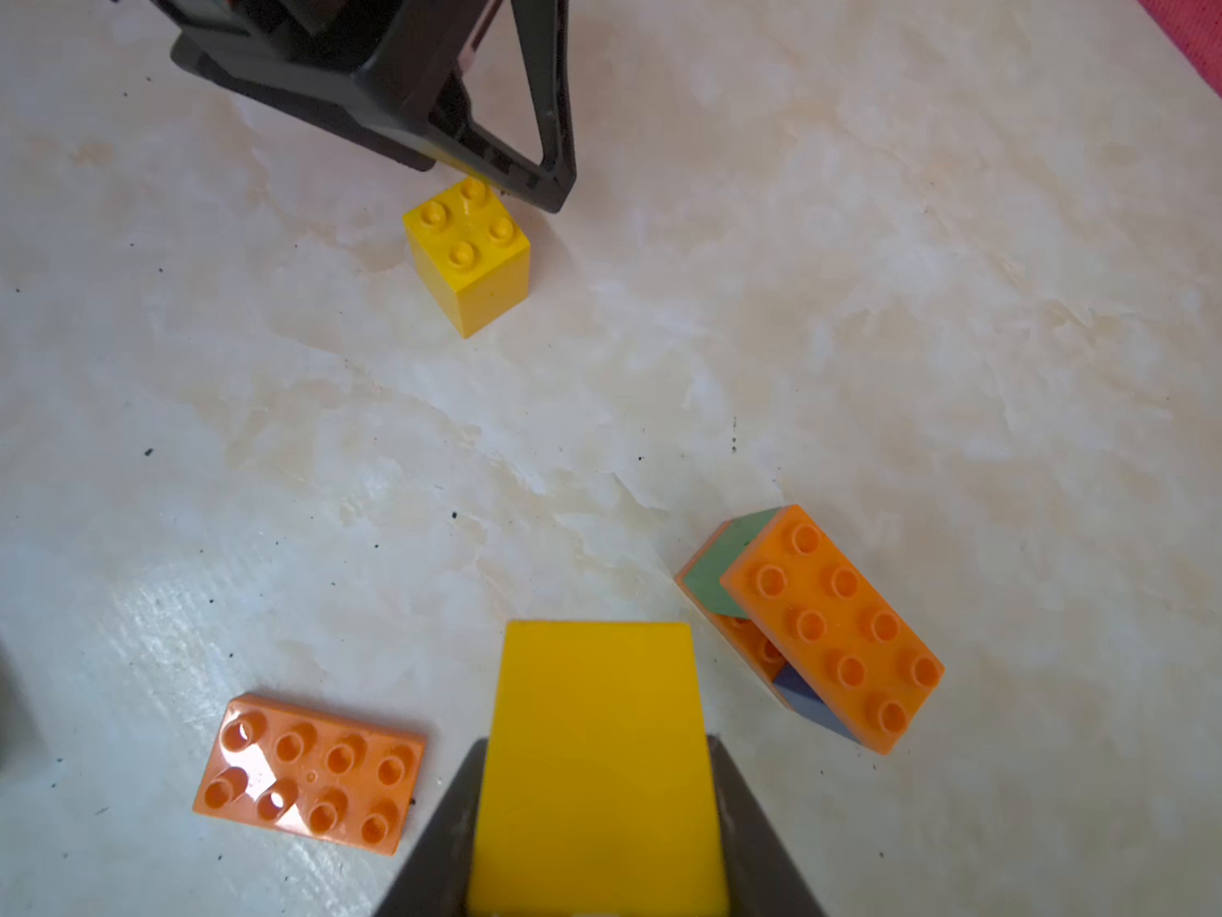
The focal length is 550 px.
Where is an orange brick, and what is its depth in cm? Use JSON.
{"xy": [310, 774], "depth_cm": 17.6}
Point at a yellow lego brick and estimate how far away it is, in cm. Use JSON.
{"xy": [468, 242], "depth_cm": 19.0}
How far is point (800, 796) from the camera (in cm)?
20.9
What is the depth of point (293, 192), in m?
0.23
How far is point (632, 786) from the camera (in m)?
0.07
